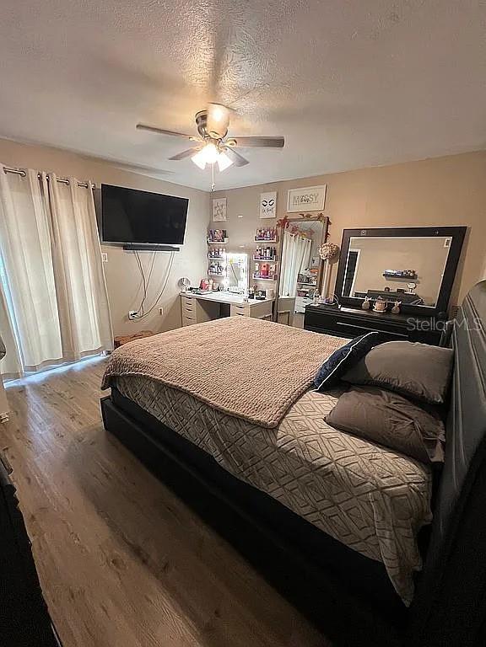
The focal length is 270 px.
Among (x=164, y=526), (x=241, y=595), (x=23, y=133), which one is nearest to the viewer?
(x=241, y=595)

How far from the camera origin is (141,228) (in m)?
3.56

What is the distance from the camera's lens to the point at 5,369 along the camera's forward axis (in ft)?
9.35

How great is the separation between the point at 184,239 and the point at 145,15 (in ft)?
10.3

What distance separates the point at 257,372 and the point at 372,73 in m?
1.80

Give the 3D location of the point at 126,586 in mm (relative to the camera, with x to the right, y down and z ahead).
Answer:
(-536, 1209, 1237)

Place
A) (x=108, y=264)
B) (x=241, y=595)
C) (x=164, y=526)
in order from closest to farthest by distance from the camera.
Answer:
(x=241, y=595), (x=164, y=526), (x=108, y=264)

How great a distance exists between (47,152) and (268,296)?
10.1 ft

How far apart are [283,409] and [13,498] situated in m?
0.98

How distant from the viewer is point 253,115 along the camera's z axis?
1993 millimetres

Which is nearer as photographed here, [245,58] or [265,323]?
[245,58]

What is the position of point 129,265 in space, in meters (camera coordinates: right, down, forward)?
(-1.57, -0.80, 3.73)

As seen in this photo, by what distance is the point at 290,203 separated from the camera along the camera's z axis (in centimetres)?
367

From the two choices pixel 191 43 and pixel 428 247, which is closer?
pixel 191 43

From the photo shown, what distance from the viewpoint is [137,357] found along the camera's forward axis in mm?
1888

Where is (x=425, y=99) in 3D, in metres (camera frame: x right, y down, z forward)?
(1.15, -1.41, 1.70)

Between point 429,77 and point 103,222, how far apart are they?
3225mm

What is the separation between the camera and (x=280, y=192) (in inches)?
148

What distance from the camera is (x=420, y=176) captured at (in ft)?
9.05

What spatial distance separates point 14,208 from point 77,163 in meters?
0.85

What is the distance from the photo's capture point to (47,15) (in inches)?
46.5

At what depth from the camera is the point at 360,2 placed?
3.51 ft

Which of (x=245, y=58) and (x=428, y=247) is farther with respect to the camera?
(x=428, y=247)
